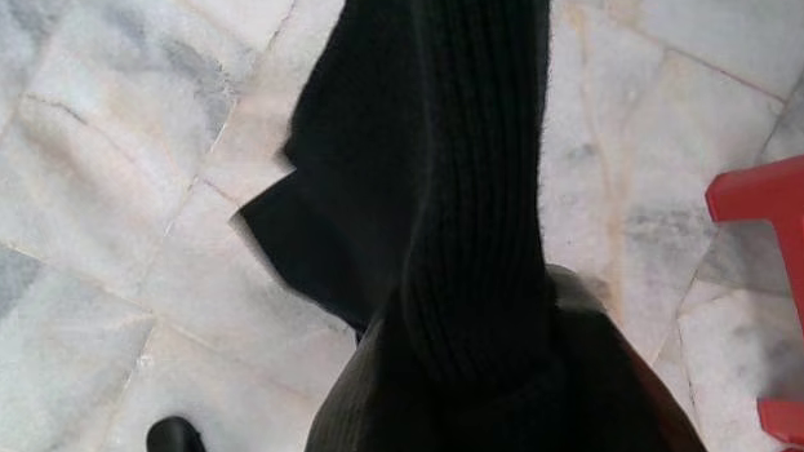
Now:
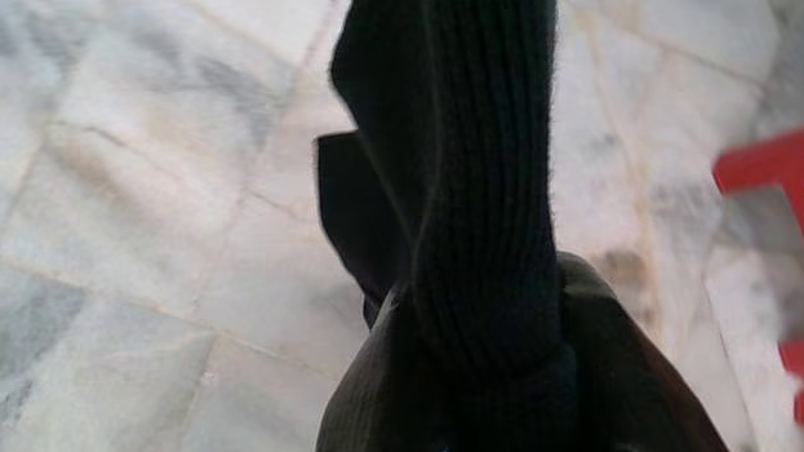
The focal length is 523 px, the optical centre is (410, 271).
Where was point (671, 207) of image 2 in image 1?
[650, 231]
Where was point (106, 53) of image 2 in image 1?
[76, 30]
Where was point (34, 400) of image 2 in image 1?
out of view
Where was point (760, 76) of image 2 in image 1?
[782, 87]
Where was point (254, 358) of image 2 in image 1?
[189, 345]
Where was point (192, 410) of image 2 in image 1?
[126, 388]
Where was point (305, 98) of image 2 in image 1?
[263, 86]
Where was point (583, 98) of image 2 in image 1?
[566, 103]
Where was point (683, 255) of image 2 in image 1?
[658, 284]
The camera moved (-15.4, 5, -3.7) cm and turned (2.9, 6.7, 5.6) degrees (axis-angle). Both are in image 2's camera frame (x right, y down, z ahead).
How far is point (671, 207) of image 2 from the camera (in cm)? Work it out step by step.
Match in image 1: (650, 231)
Lens distortion: small
Without the rotation = (650, 231) rotated by (-2.9, -6.7, -5.6) degrees = (575, 240)
Shift in x = 575 − 671 = -96 px
Pixels from centre = 575 − 410 = 165 px
Depth = (focal length × move right − pixels from centre × move ahead) / shift = (523 × (-15.4) − 165 × (-3.7)) / (-96) = (-8054.2 − (-610.5)) / (-96) = -7443.7 / (-96) = 77.5 cm
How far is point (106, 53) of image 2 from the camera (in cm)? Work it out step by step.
Match in image 1: (76, 30)
Lens distortion: small
Without the rotation = (76, 30) rotated by (-2.9, -6.7, -5.6) degrees = (-32, 80)
Shift in x = -32 − 106 = -138 px
Pixels from centre = -32 − 410 = -442 px
Depth = (focal length × move right − pixels from centre × move ahead) / shift = (523 × (-15.4) − (-442) × (-3.7)) / (-138) = (-8054.2 − 1635.4) / (-138) = -9689.6 / (-138) = 70.2 cm
